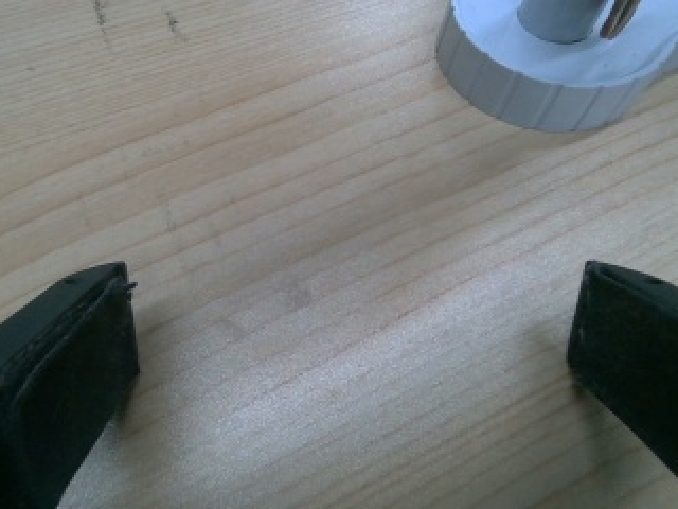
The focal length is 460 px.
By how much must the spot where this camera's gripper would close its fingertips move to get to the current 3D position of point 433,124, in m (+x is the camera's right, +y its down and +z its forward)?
(0.025, -0.042, 0.014)

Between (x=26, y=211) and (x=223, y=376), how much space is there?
2.59 inches

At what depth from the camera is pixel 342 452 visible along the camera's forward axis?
0.289ft

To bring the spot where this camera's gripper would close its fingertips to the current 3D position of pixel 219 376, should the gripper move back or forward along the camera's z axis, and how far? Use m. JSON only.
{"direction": "back", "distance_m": 0.020}

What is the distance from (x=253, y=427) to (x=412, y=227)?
2.26 inches

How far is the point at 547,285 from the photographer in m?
0.108

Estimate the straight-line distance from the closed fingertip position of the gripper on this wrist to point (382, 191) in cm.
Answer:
2.4

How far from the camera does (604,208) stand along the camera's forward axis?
0.387 feet

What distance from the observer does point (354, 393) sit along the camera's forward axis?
93mm

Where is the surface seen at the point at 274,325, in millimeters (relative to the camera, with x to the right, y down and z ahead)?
(-14, 15, 98)

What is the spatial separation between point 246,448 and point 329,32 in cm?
12.0

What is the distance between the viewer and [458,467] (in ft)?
0.291

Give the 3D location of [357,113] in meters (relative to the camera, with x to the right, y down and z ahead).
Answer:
(0.005, -0.039, 0.127)

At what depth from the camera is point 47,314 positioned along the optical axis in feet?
0.199

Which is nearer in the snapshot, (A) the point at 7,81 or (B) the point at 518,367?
(B) the point at 518,367

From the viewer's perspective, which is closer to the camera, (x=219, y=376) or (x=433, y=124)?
(x=219, y=376)

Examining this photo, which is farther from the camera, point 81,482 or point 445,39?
point 445,39

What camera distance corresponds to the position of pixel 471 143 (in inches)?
4.92

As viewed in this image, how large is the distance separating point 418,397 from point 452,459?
13 millimetres

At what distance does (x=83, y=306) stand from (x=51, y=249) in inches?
1.85

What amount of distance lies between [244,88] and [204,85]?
0.038ft

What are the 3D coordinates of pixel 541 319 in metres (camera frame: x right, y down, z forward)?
(0.044, 0.014, 0.104)

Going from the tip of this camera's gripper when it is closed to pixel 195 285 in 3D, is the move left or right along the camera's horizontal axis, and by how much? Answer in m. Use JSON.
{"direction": "left", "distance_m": 0.033}

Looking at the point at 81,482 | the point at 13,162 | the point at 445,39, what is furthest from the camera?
the point at 445,39

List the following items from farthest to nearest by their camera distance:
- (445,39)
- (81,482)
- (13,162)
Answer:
(445,39) > (13,162) > (81,482)

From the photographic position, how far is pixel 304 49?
13.8 centimetres

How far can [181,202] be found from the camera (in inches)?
4.35
